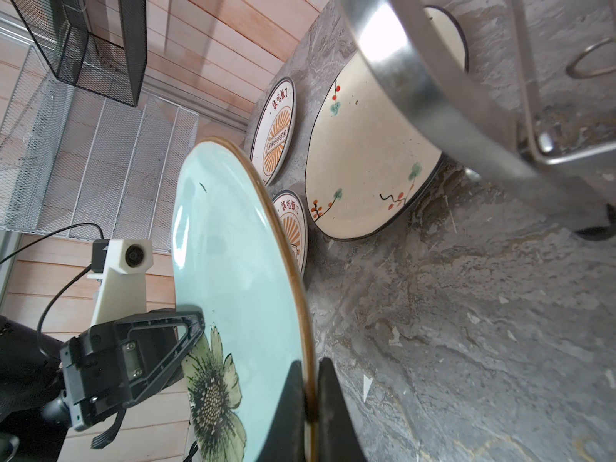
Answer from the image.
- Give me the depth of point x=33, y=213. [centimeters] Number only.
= 53
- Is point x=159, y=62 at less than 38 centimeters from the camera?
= No.
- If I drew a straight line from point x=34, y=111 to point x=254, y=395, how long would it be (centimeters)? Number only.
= 68
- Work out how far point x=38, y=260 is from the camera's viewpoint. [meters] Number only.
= 0.56
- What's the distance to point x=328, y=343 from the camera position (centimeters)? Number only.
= 26
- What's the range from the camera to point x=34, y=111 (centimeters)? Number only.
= 49
